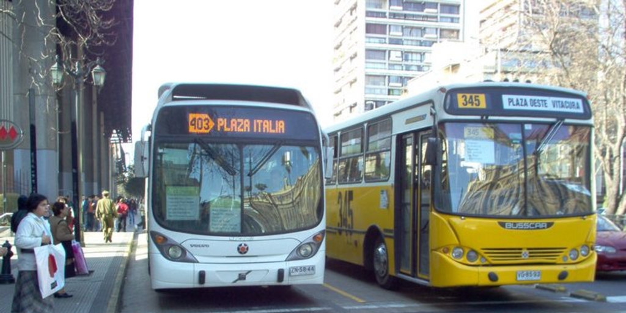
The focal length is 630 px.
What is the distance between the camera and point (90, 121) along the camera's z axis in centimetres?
4862

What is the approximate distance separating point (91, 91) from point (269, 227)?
42021mm

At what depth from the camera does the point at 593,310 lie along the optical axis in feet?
30.8

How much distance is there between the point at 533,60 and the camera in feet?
79.2

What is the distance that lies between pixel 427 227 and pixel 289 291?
10.2ft

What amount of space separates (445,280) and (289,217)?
2.38 meters

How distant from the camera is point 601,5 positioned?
22875 mm

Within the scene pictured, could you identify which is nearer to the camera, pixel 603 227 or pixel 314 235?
pixel 314 235

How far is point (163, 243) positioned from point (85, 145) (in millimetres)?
42934

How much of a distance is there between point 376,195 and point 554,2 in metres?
15.4

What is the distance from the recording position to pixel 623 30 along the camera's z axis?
2256cm

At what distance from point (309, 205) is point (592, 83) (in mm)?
18082

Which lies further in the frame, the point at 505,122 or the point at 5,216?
the point at 5,216

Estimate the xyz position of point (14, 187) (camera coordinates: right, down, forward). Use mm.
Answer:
(-13268, 1399, 27891)

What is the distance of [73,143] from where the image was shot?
17.9 metres

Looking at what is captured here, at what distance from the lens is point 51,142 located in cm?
2228

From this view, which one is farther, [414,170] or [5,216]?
[5,216]

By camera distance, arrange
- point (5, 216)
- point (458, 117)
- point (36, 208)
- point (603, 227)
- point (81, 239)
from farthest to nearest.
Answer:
point (5, 216)
point (81, 239)
point (603, 227)
point (458, 117)
point (36, 208)

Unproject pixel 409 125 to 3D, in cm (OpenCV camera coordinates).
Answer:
(156, -51, 1014)

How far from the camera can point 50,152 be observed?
2227 centimetres

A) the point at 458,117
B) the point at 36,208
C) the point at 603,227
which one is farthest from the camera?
the point at 603,227

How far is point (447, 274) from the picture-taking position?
28.1 ft

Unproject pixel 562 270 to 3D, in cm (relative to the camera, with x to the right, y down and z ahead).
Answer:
(348, 159, 877)
